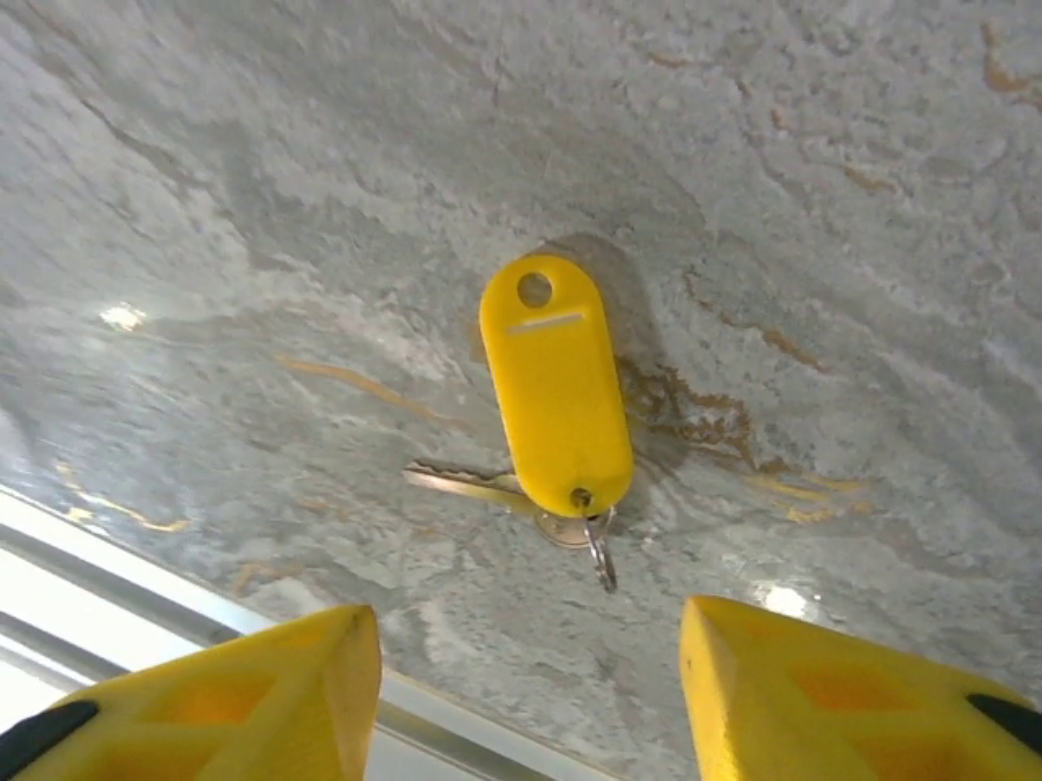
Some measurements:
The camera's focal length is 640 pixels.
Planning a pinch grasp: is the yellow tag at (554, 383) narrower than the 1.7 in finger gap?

yep

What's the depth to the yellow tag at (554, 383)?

Close to 4.4 in.

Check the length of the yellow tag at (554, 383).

Roughly 1.9 in at its longest.

